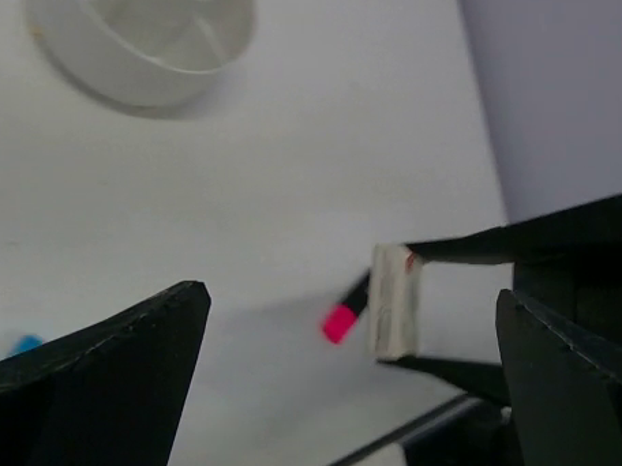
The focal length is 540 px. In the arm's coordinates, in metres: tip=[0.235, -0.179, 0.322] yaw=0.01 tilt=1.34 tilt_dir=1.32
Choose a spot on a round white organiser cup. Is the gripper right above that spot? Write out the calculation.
Round white organiser cup: pixel (149, 41)
Spot straight below the gripper: (17, 364)
Gap right in the image ≈ 0.022 m
Gap up in the image ≈ 0.236 m
Image right, in the arm's axes = (cos(yaw), sin(yaw)) = (cos(0.01), sin(0.01)) = (1.000, 0.010)
Image up, in the arm's axes = (-sin(yaw), cos(yaw)) = (-0.010, 1.000)
Move = gap right * image right + gap up * image up = 0.022 * (1.000, 0.010) + 0.236 * (-0.010, 1.000) = (0.020, 0.236) m
Target = tip + move = (0.235, -0.179) + (0.020, 0.236) = (0.255, 0.057) m
Distance to move = sqrt(0.020^2 + 0.236^2) = 0.237 m
Lined up (within 0.02 m)? 0.237 >= 0.02, so no
